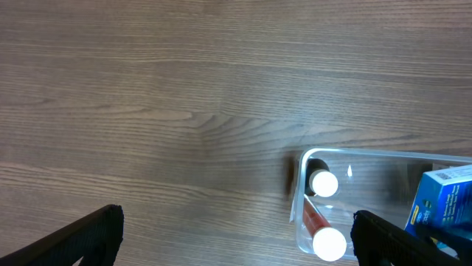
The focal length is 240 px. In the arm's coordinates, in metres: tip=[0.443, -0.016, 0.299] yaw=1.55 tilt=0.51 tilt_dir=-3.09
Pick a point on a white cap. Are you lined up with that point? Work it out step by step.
White cap: pixel (330, 244)
Where the gripper would land: (243, 164)
Offset right in the image ≈ 0.093 m
Offset up in the image ≈ -0.072 m
Image right, in the arm's axes = (cos(yaw), sin(yaw)) = (cos(1.55), sin(1.55)) = (0.021, 1.000)
Image up, in the arm's axes = (-sin(yaw), cos(yaw)) = (-1.000, 0.021)
Move = offset right × image right + offset up × image up = 0.093 × (0.021, 1.000) + (-0.072) × (-1.000, 0.021) = (0.074, 0.091) m
Target = tip + move = (0.443, -0.016) + (0.074, 0.091) = (0.517, 0.075) m
Length of the move = √(0.074² + 0.091²) = 0.117 m
Lined up (within 0.02 m)? 0.117 ≥ 0.02, so no
